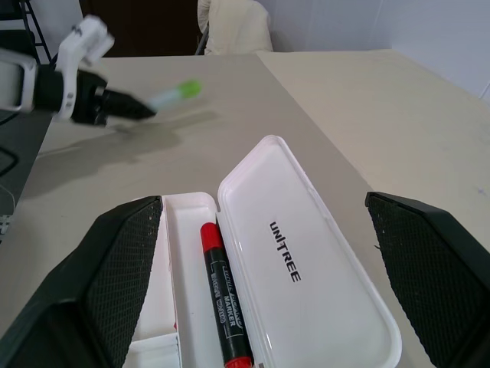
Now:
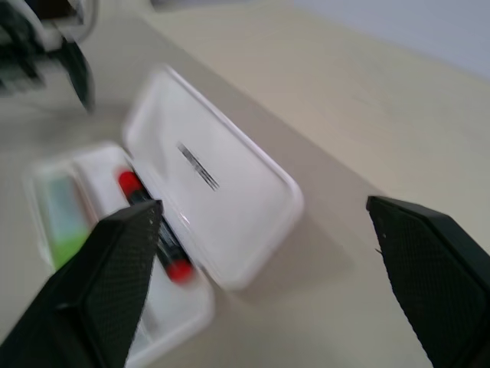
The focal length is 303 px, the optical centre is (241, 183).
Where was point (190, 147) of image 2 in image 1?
[280, 226]
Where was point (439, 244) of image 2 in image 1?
on the gripper
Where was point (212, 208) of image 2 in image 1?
[287, 301]
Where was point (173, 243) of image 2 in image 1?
[238, 324]
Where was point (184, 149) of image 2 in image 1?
[274, 227]
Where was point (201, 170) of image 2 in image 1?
[285, 252]
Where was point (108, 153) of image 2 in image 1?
[201, 202]
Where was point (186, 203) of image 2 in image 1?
[261, 282]
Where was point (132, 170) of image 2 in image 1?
[217, 224]
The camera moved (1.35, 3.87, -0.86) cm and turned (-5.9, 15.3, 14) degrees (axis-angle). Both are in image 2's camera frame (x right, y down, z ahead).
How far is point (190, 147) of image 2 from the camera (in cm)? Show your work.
In image 1: (280, 226)
Lens distortion: small
With the camera's turn undone = (280, 226) rotated by (5.9, -15.3, -14) degrees = (205, 194)
Parallax in y = 194 − 147 = 47 px
Pixels from centre = 194 − 183 = 11 px
Depth = (focal length × move down − pixels from centre × move ahead) / parallax = (303 × 3.87 − 11 × (-0.86)) / 47 = (1172.61 − (-9.46)) / 47 = 1182.07 / 47 = 25.2 cm
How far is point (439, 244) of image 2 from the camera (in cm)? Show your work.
In image 1: it moves with the camera, so can't triangulate
Depth ≈ 6.6 cm
